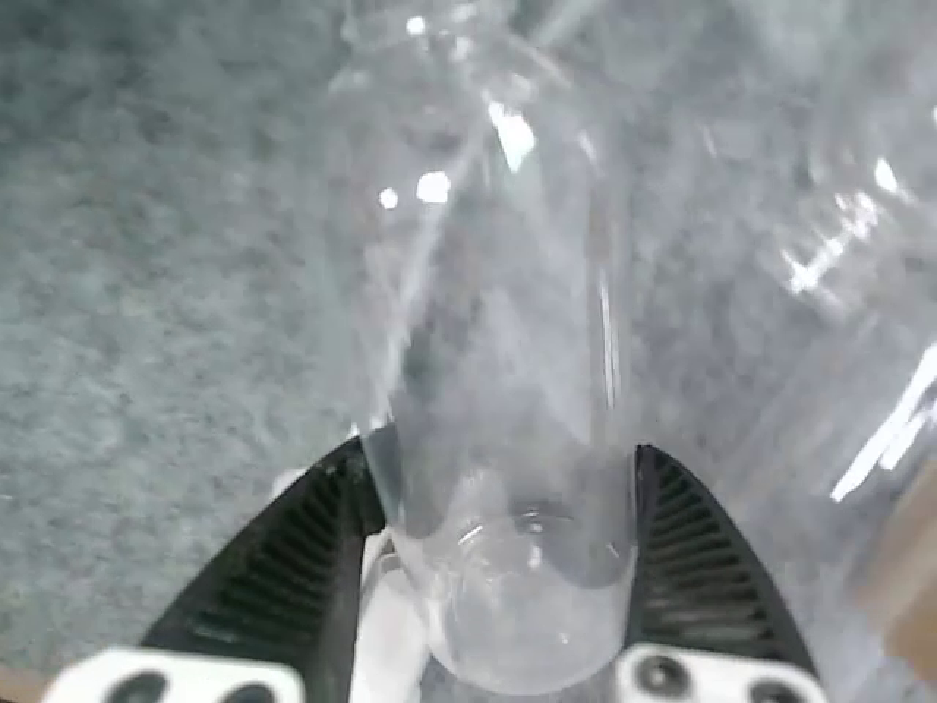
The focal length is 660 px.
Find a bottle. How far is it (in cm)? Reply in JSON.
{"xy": [470, 182], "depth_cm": 10.7}
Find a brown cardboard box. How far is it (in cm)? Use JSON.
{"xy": [899, 586], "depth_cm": 16.4}
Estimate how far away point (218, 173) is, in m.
0.112
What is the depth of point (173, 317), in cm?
12.0
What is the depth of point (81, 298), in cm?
11.7
